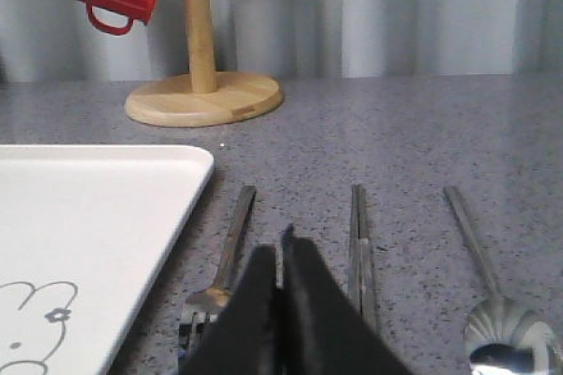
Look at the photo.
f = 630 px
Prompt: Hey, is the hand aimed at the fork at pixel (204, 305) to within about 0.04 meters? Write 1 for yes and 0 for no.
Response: 0

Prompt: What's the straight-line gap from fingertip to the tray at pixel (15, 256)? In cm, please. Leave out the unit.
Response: 27.6

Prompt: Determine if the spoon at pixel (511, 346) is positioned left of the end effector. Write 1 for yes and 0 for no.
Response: 0

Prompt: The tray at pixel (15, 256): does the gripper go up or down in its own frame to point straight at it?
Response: down

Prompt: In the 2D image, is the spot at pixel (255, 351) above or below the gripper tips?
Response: below

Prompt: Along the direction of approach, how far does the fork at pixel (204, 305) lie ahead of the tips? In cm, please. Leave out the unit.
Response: 12.2

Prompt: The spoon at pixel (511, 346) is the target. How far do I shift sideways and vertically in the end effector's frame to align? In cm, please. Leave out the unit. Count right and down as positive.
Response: 9.0, 10.2

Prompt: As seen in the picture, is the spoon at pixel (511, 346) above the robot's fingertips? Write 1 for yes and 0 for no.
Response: 0

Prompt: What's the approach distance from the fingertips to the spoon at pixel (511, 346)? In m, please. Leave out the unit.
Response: 0.106

